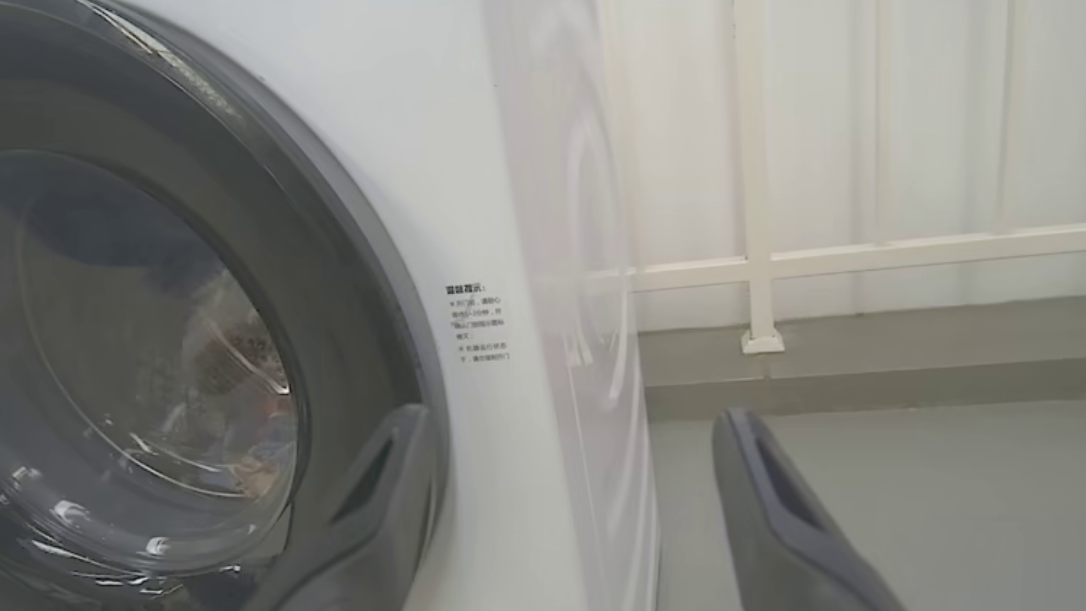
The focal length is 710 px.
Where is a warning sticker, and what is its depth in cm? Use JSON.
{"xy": [478, 316], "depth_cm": 37.8}
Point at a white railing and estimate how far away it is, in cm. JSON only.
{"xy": [781, 265], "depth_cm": 109.9}
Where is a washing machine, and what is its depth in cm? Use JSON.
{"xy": [119, 65], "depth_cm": 32.5}
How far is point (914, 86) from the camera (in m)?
1.020
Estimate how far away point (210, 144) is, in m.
0.332
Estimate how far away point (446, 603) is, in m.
0.454
